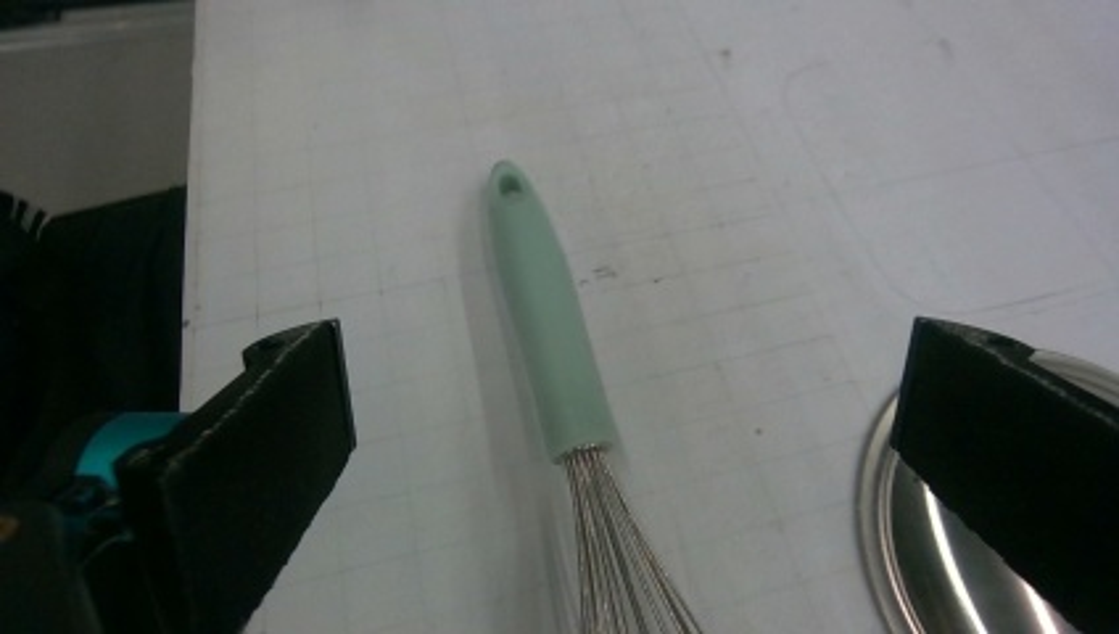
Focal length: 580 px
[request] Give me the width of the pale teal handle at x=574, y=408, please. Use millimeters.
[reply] 23 mm.
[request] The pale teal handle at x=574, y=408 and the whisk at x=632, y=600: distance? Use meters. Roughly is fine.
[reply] 0.06 m.
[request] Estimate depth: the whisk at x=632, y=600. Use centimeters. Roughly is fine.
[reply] 18 cm.
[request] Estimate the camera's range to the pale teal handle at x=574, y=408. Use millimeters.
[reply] 181 mm.
